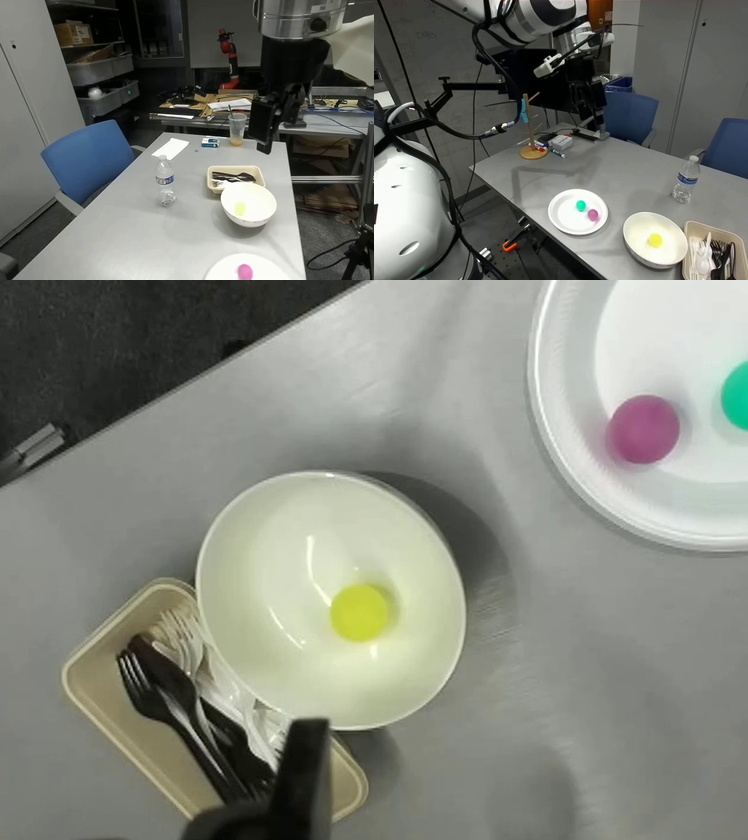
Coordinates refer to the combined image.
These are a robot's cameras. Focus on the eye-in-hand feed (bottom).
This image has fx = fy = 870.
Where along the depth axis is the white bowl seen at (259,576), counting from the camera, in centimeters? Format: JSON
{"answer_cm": 59.4}
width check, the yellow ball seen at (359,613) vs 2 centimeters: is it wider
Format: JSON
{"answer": true}
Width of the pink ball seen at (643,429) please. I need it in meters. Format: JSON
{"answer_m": 0.040}
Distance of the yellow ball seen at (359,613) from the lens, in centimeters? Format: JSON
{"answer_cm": 58.4}
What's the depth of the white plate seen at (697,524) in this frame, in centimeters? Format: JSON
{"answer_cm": 52.7}
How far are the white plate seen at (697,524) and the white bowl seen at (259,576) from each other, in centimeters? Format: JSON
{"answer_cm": 28.5}
